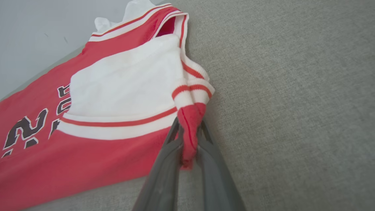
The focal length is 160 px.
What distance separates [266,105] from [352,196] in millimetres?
61

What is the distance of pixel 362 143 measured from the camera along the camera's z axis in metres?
0.072

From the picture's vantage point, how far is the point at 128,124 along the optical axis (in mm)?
135

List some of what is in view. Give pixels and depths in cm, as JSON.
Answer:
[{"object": "garment", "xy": [117, 89], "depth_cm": 16.4}]

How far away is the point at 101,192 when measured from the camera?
119 millimetres

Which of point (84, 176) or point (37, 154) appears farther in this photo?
point (37, 154)

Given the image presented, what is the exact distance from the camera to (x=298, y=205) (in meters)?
0.070

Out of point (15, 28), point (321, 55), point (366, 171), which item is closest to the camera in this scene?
point (366, 171)

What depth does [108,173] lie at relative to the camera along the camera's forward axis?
0.122 metres

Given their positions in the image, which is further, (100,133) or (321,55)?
(100,133)

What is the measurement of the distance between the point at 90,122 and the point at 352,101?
0.194 meters

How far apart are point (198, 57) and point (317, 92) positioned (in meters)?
0.099

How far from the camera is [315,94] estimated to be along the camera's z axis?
93 millimetres

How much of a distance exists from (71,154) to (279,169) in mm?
164

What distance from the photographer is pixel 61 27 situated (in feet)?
1.496

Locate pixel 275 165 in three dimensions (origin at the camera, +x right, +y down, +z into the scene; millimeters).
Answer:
(47, 32, 82)

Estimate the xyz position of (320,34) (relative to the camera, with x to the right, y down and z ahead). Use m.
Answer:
(0.097, -0.052, 0.114)

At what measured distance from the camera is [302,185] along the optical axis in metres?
0.074
